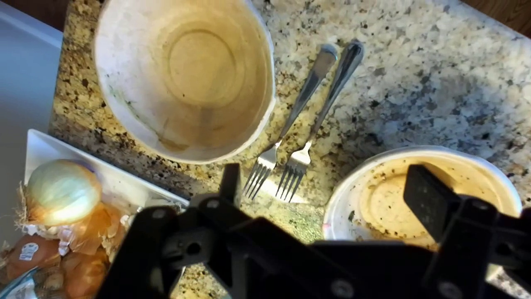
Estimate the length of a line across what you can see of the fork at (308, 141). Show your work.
Real size ≈ 22.2 cm
Edges: (280, 199), (359, 41)
Size in the image = √((359 - 280)² + (199 - 41)²) = 177 px
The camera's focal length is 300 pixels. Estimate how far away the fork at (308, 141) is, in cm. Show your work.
Distance = focal length × real size / size in the image = 300 × 22.2 / 177 = 37.6 cm
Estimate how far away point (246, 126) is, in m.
0.347
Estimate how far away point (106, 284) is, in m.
0.078
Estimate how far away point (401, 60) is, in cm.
33.0
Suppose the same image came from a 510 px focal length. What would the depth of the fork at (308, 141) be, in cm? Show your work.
Distance = focal length × real size / size in the image = 510 × 22.2 / 177 = 64.0 cm
